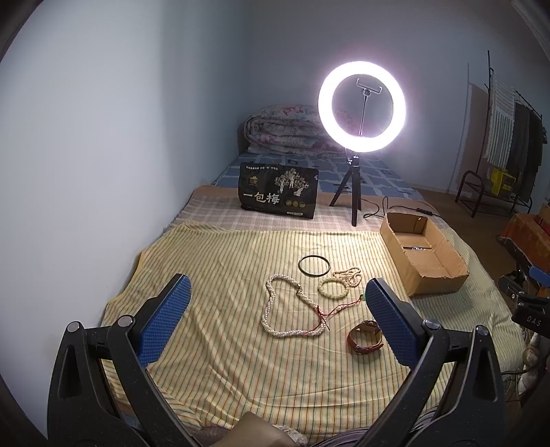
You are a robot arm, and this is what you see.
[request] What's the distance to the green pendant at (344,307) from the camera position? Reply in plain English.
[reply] The range from the camera to the green pendant at (344,307) is 35.4 cm.
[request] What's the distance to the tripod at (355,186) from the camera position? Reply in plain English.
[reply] The range from the camera to the tripod at (355,186) is 59.9 cm.
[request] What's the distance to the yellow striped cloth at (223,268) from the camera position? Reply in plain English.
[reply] The range from the camera to the yellow striped cloth at (223,268) is 43.4 cm.
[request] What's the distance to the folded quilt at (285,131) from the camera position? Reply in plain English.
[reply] The range from the camera to the folded quilt at (285,131) is 125.4 cm.
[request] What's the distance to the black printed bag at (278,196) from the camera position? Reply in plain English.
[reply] The range from the camera to the black printed bag at (278,196) is 62.2 cm.
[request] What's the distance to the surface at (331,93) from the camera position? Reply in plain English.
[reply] The range from the camera to the surface at (331,93) is 46.5 cm.
